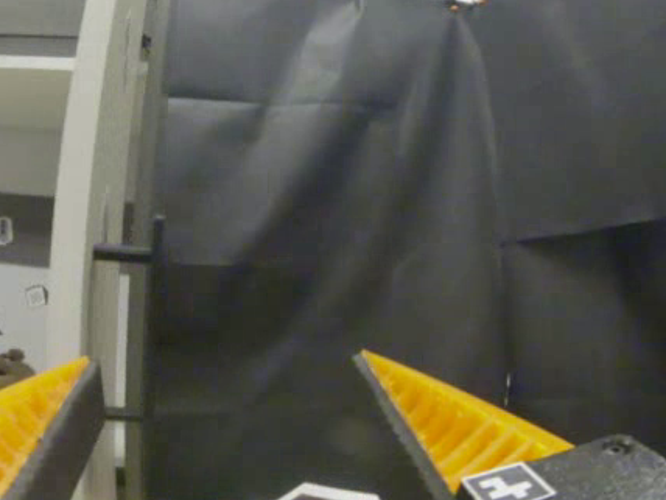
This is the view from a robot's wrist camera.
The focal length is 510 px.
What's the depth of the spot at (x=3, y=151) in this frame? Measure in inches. 24.2
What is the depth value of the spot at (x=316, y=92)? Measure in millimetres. 1040
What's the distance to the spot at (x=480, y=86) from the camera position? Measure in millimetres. 1102
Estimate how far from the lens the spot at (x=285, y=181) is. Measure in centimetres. 100.8
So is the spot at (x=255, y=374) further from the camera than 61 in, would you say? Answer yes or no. no
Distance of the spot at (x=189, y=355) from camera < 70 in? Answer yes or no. yes
